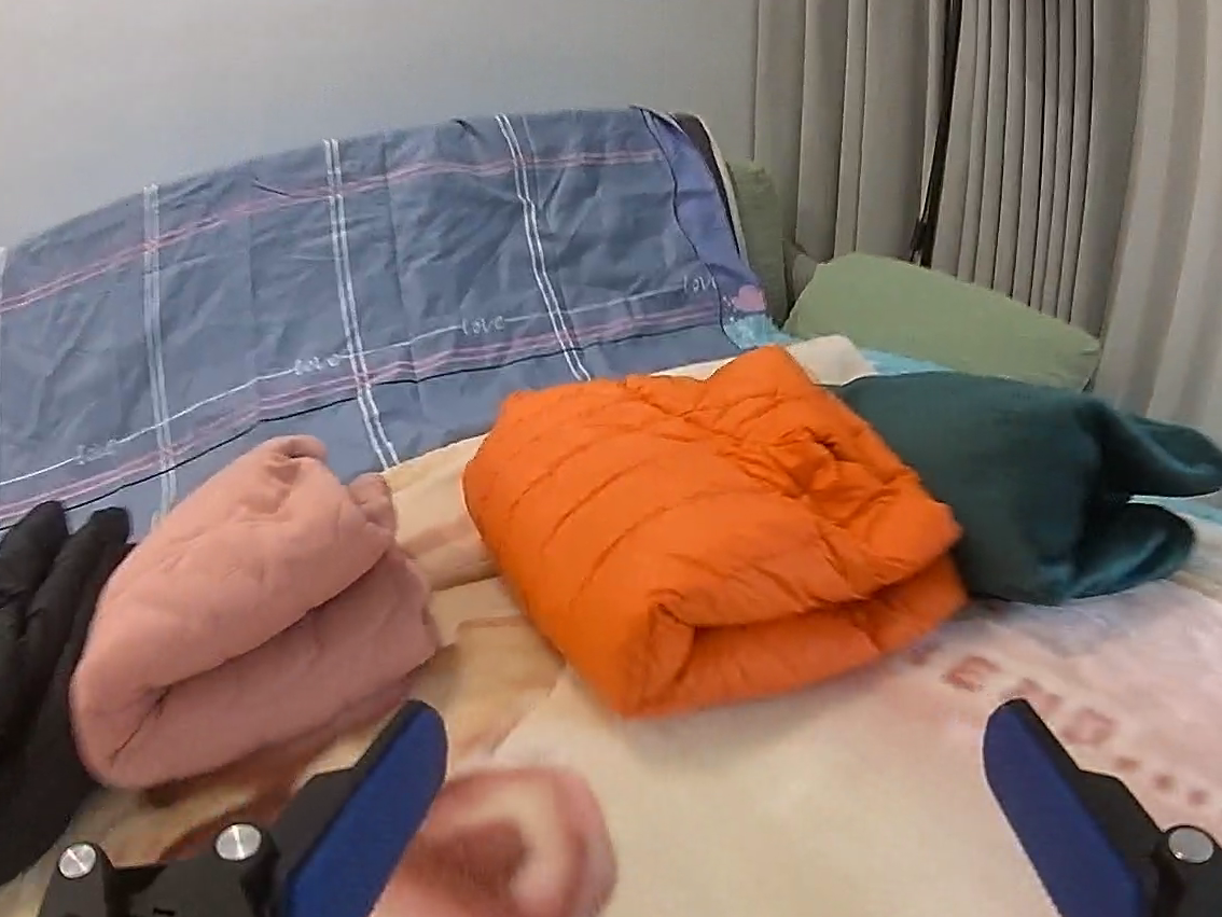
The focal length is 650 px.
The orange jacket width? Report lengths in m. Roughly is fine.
0.23 m

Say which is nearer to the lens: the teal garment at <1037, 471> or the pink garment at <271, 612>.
The pink garment

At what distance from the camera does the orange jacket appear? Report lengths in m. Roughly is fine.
0.29 m

